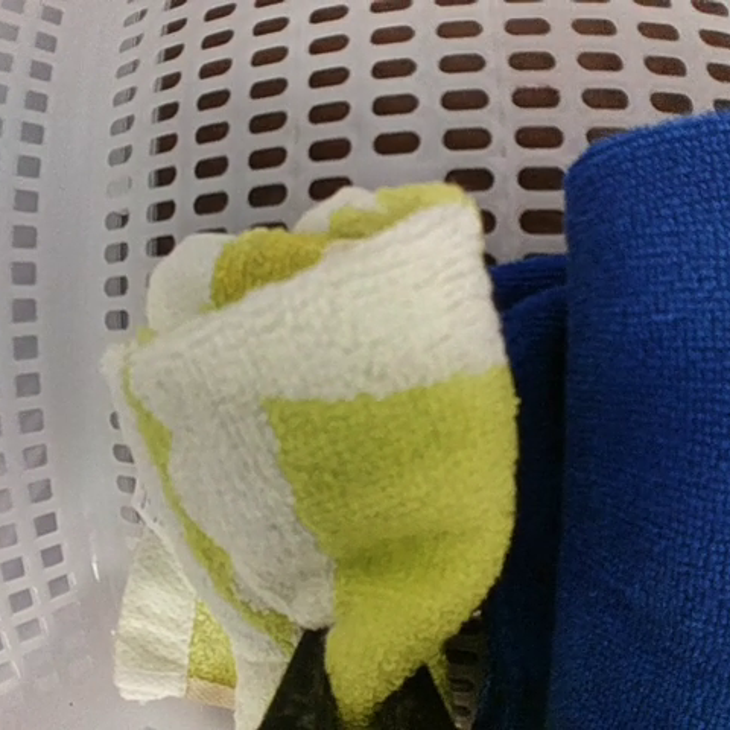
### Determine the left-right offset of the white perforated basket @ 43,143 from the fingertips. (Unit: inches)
3.6 in left

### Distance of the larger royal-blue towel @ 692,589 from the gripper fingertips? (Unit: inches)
2.6 in

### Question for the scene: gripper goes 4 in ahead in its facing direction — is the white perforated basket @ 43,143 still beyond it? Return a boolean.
false

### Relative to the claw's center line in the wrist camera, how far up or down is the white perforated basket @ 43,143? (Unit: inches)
3.9 in up

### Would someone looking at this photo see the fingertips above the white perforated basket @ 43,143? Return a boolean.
false

